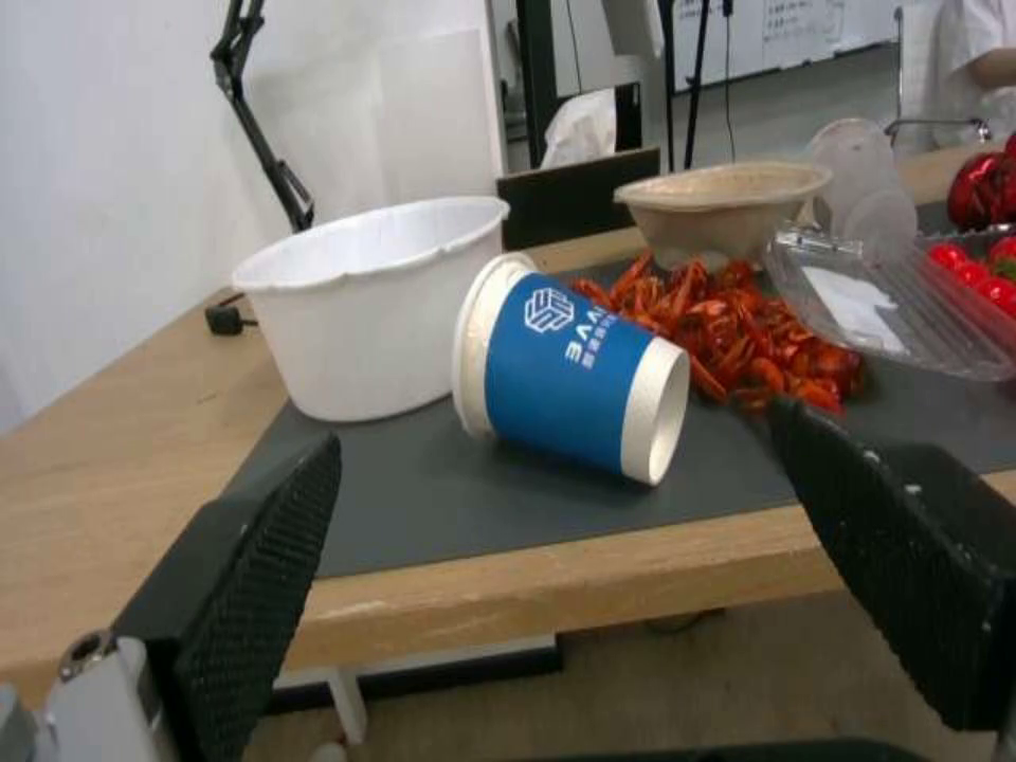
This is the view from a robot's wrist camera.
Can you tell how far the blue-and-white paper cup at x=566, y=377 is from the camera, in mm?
266mm.

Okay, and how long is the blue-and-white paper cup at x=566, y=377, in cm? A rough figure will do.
13cm.

